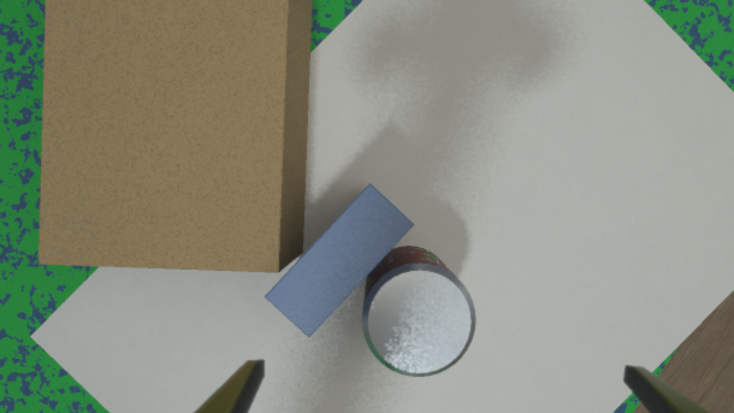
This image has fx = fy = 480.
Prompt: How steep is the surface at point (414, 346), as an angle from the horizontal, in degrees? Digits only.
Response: 0

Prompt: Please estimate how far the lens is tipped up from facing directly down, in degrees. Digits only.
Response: 2

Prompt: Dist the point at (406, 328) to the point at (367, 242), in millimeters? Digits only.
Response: 64

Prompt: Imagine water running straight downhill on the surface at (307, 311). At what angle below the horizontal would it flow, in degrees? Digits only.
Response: 0

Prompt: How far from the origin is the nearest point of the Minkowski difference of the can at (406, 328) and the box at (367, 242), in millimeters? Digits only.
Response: 9

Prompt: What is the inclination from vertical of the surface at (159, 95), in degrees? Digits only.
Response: 90

